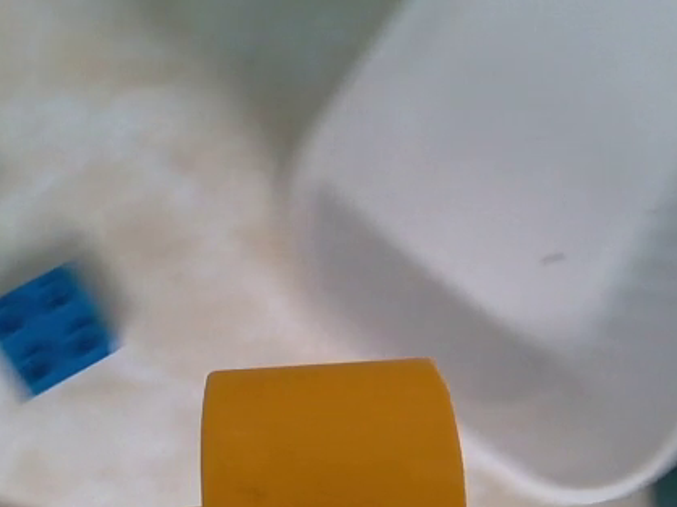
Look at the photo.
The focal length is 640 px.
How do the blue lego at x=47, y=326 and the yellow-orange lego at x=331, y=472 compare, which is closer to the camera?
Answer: The yellow-orange lego
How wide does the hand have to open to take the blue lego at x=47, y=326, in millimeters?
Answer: 31 mm
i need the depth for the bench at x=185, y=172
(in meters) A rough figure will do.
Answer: 0.22 m
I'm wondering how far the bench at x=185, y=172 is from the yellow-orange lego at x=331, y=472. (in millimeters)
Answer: 168 mm
